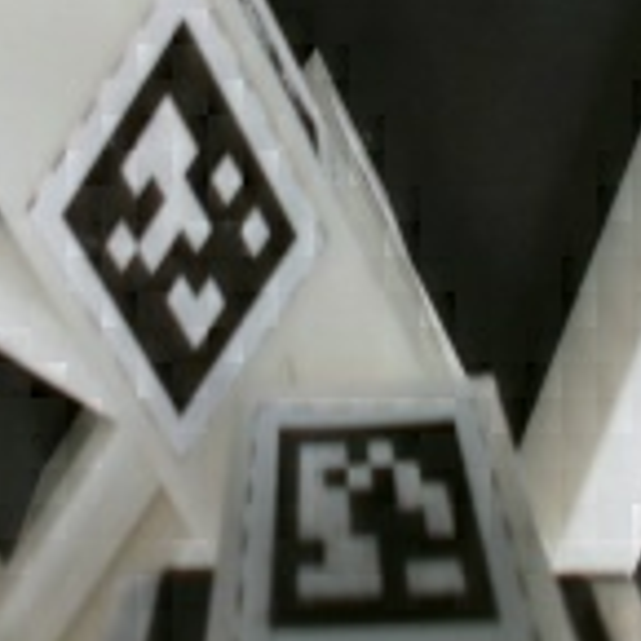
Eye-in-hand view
Question: Roughly how far is the tilted tag at [183, 205] from point [537, 515] in the actual scene? Reply in plain English.
Answer: About 0.125 metres apart.

Question: what is distance of the tilted tag at [183, 205] to the camera
Reply in plain English.
Answer: Close to 0.094 metres.

Question: Estimate the distance between the camera and point [537, 515]. Reply in plain English.
Answer: It's about 0.186 metres away.

Question: Please tell me the depth of point [223, 413] as seen from the camera. Reply in plain English.
Answer: Maybe 0.100 metres.

Question: What's the camera's distance to point [24, 435]? Reply in plain English.
Answer: Close to 0.193 metres.

Question: Depth to point [232, 360], please. Reply in plain English.
Answer: I'd say 0.099 metres.

Question: quick q: point [351, 95] farther from cam than point [156, 232]? Yes or no?
Answer: yes

